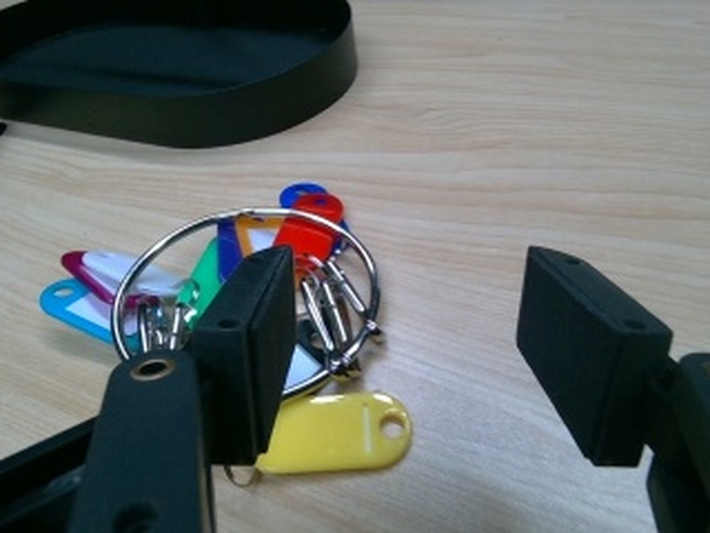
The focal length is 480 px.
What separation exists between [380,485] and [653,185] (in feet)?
0.534

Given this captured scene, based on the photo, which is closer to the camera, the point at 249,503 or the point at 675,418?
the point at 675,418

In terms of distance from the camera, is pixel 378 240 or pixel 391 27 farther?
pixel 391 27

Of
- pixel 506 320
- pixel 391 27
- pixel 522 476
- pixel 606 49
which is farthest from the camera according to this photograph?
pixel 391 27

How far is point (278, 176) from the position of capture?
230 millimetres

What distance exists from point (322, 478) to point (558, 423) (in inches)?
2.65

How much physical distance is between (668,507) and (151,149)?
0.881 feet

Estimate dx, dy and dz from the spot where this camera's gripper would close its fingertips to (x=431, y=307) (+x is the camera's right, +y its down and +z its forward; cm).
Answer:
(1.4, 0.8, 5.5)

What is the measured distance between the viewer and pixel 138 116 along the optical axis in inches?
10.00

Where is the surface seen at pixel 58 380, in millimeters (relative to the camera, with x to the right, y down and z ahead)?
(-100, 39, 166)

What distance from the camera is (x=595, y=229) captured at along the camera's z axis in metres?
0.182

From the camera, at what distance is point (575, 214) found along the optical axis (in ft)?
0.619

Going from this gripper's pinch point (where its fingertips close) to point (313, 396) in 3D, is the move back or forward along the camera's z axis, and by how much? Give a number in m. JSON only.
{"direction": "forward", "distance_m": 0.030}

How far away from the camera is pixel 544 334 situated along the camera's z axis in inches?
3.58

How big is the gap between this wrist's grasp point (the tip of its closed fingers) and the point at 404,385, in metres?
0.047

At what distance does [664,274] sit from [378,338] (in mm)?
102

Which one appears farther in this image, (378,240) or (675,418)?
(378,240)

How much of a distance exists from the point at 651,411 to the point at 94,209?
238 mm

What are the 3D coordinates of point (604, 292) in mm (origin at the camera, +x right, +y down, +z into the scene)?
(42, 4, 80)

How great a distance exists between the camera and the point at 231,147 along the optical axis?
0.254 metres

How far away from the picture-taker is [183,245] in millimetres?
205

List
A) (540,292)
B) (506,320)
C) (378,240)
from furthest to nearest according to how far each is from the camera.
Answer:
(378,240) > (506,320) > (540,292)

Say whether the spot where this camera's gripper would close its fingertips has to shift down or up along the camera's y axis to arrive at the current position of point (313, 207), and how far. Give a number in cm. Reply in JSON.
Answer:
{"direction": "up", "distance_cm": 3.1}

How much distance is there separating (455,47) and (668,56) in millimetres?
121

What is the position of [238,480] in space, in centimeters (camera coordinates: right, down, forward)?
(-3.2, 5.9, 13.4)

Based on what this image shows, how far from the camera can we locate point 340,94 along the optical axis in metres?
0.273

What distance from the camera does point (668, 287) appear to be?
16.0cm
